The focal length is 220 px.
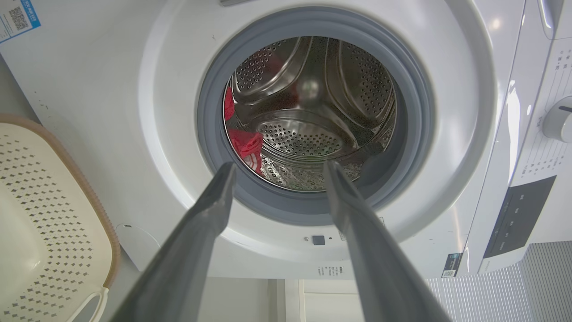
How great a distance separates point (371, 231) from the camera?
0.07 m

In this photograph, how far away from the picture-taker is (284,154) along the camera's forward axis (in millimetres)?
786

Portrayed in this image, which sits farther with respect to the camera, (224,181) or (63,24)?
(63,24)

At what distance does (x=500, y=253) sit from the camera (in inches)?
14.82

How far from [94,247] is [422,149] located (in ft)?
1.79

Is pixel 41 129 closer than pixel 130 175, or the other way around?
pixel 41 129

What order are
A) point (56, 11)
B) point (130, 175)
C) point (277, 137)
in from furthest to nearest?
point (277, 137), point (130, 175), point (56, 11)

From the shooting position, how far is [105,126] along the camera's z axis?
13.83 inches

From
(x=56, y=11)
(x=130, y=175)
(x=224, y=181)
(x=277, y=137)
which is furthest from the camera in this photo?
(x=277, y=137)

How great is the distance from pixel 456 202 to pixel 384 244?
0.36 metres

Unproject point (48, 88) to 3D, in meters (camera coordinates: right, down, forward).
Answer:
(-0.377, -0.106, 0.336)

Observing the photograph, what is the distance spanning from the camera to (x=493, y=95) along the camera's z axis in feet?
0.85

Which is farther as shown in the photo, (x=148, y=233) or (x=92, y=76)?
(x=148, y=233)

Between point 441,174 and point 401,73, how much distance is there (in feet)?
0.55

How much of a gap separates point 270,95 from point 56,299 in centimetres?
63.9

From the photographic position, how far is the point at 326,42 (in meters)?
0.60

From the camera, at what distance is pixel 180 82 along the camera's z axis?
32.2 centimetres

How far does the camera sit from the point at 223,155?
1.276 ft

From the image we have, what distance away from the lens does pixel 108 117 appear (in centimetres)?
34.3

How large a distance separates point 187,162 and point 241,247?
0.19 meters

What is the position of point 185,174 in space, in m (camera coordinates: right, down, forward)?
(-0.176, 0.034, 0.397)

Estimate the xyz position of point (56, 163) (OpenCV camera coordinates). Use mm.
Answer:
(-329, 13, 307)

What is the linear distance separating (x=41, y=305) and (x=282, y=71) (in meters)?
0.69
